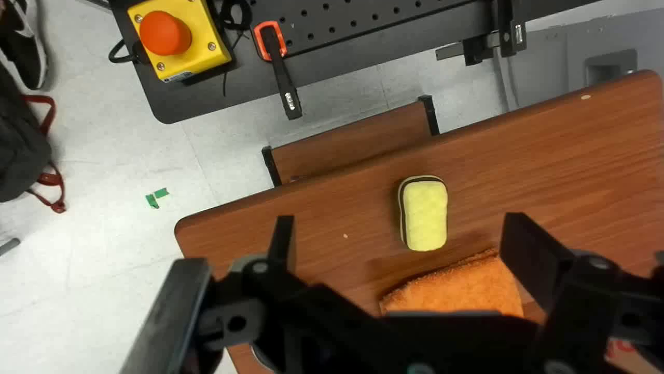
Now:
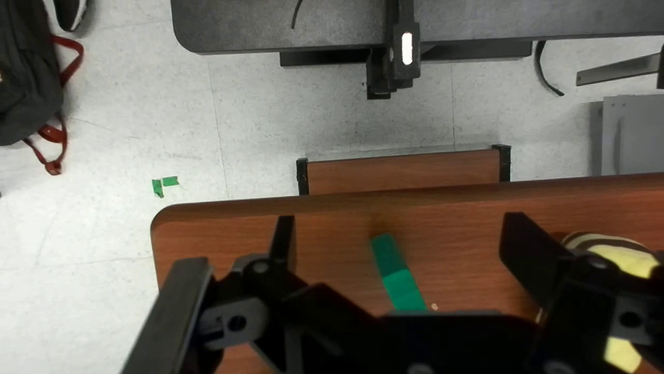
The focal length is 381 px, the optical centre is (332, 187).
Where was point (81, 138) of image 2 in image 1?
[74, 177]
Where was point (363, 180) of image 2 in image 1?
[320, 153]
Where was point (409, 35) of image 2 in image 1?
[290, 92]
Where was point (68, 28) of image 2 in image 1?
[35, 87]
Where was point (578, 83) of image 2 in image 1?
[438, 57]
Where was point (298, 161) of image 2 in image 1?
[263, 150]
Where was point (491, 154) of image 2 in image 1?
[418, 105]
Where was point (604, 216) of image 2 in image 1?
[423, 162]
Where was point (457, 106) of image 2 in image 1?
[382, 72]
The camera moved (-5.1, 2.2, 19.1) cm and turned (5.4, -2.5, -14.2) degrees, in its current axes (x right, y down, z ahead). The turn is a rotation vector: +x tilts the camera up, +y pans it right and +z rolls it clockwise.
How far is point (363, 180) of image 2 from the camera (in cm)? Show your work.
Match in image 1: (320, 153)
Lens distortion: small
Without the rotation = (320, 153) rotated by (-5.4, 2.5, 14.2) degrees = (341, 189)
Shift in x = 341 - 363 = -22 px
Pixels from centre = 341 - 332 = 9 px
Depth = (focal length · move right - pixels from centre · move ahead) / shift = (381 · (-5.1) - 9 · 19.1) / (-22) = (-1943.1 - 171.9) / (-22) = -2115 / (-22) = 96.1 cm
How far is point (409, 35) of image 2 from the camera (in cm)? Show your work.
Match in image 1: (290, 92)
Lens distortion: small
Without the rotation = (290, 92) rotated by (-5.4, 2.5, 14.2) degrees = (327, 124)
Shift in y = 124 - 35 = 89 px
Pixels from centre = 124 - 187 = -63 px
Depth = (focal length · move down - pixels from centre · move ahead) / shift = (381 · 2.2 - (-63) · 19.1) / 89 = (838.2 - (-1203.3)) / 89 = 2041.5 / 89 = 22.9 cm
